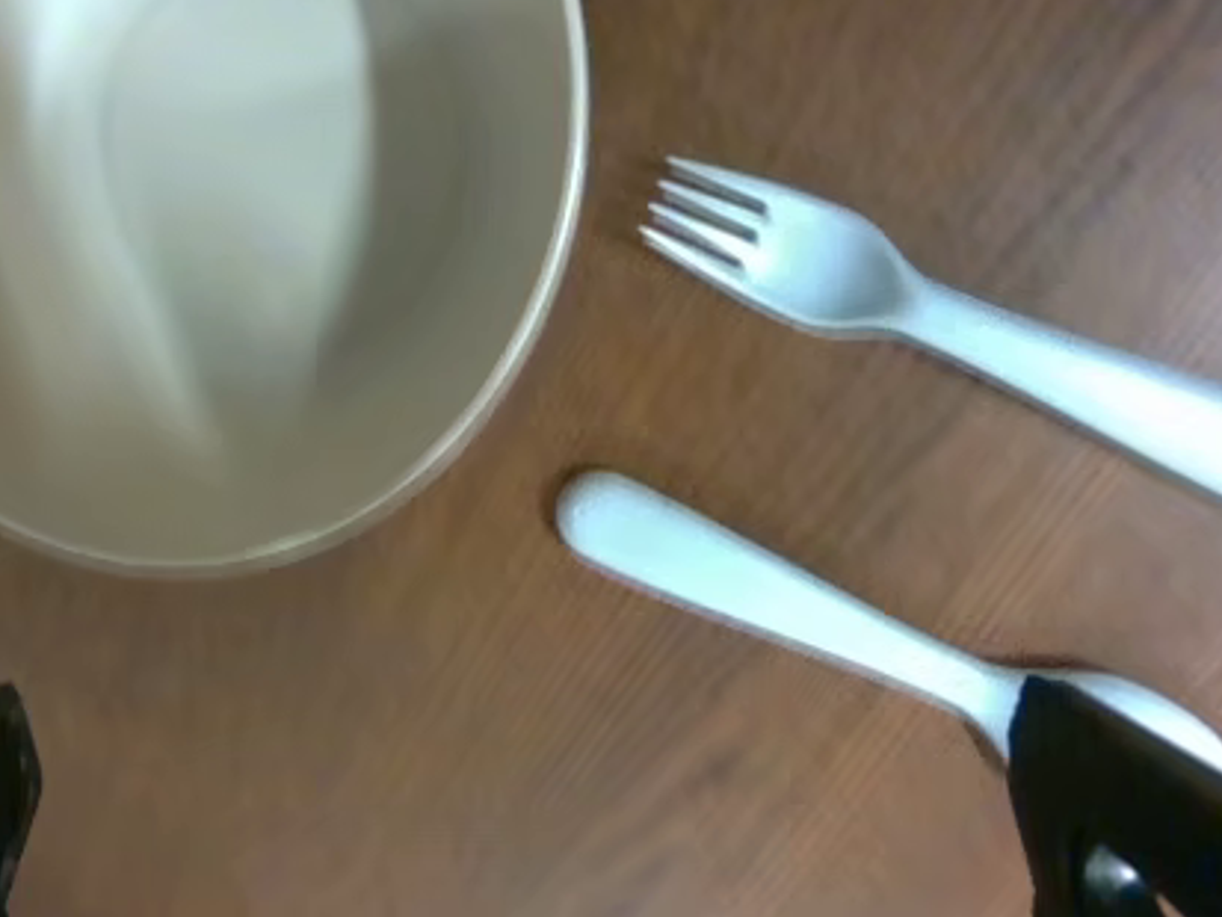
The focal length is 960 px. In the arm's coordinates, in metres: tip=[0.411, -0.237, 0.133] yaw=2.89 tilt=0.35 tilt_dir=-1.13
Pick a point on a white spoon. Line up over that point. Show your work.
White spoon: pixel (634, 533)
Where the gripper would land: (631, 442)
Gap right in the image ~ 0.002 m
Gap up in the image ~ -0.021 m
Image right, in the arm's axes = (cos(yaw), sin(yaw)) = (cos(2.89), sin(2.89)) = (-0.969, 0.249)
Image up, in the arm's axes = (-sin(yaw), cos(yaw)) = (-0.249, -0.969)
Move = gap right * image right + gap up * image up = 0.002 * (-0.969, 0.249) + (-0.021) * (-0.249, -0.969) = (0.003, 0.021) m
New position = tip + move = (0.411, -0.237) + (0.003, 0.021) = (0.414, -0.216) m
Length of the move = sqrt(0.003**2 + 0.021**2) = 0.021 m
Already lined up (within 0.02 m)? 0.021 >= 0.02, so no
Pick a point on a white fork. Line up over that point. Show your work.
White fork: pixel (773, 244)
Where the gripper would land: (631, 442)
Gap right in the image ~ 0.030 m
Gap up in the image ~ 0.047 m
Image right, in the arm's axes = (cos(yaw), sin(yaw)) = (cos(2.89), sin(2.89)) = (-0.969, 0.249)
Image up, in the arm's axes = (-sin(yaw), cos(yaw)) = (-0.249, -0.969)
Move = gap right * image right + gap up * image up = 0.030 * (-0.969, 0.249) + 0.047 * (-0.249, -0.969) = (-0.041, -0.038) m
New position = tip + move = (0.411, -0.237) + (-0.041, -0.038) = (0.370, -0.275) m
Length of the move = sqrt((-0.041)**2 + (-0.038)**2) = 0.056 m
Already lined up (within 0.02 m)? 0.056 >= 0.02, so no
